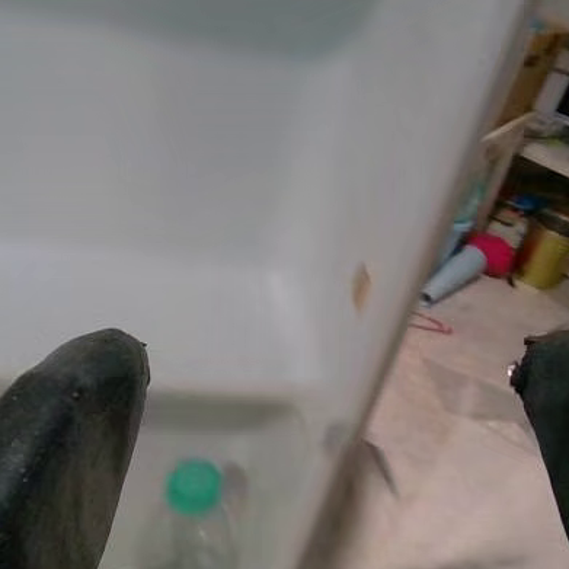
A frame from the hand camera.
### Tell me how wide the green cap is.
1.2 in

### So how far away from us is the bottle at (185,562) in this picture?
14.2 in

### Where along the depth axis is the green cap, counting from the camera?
12.3 in

